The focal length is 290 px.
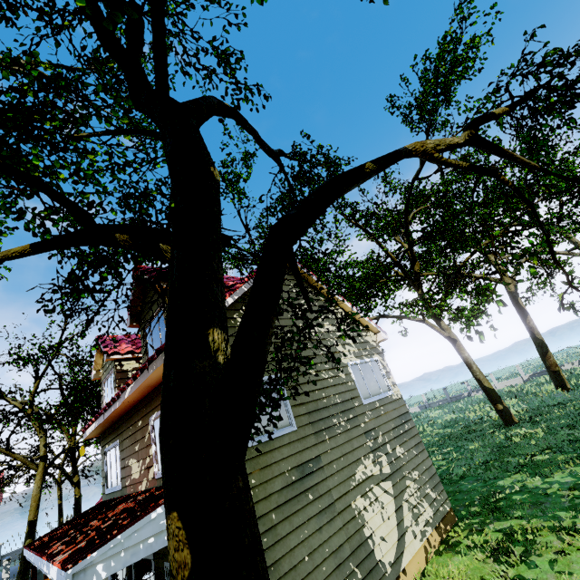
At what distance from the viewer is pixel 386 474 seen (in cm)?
831

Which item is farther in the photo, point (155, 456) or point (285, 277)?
point (285, 277)

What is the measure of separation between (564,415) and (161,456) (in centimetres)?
2292

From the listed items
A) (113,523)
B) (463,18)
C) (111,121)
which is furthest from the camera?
(463,18)

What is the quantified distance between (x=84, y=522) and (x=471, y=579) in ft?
30.1

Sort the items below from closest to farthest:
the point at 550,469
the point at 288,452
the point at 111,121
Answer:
the point at 111,121
the point at 288,452
the point at 550,469

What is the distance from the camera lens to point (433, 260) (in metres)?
31.3

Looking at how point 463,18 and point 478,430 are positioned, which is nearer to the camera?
point 463,18

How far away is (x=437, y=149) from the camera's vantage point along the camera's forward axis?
3373mm

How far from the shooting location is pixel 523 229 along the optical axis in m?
19.9

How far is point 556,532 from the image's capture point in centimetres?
705

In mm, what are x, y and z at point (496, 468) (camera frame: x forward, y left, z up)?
(12414, -8826, -7623)

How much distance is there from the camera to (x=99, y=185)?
24.7ft

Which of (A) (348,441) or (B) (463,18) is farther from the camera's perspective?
(B) (463,18)

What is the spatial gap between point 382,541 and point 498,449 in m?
11.4

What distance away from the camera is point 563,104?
169 inches

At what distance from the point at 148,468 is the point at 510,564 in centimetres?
870

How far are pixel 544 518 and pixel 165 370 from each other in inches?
447

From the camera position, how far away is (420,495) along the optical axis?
878cm

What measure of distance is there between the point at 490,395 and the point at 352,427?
1593 cm

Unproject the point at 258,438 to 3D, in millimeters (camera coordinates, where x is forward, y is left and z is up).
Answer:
(6445, 695, -3293)

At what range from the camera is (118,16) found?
3.62 m

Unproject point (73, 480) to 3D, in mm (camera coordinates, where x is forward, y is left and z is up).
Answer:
(26969, 20100, -17740)
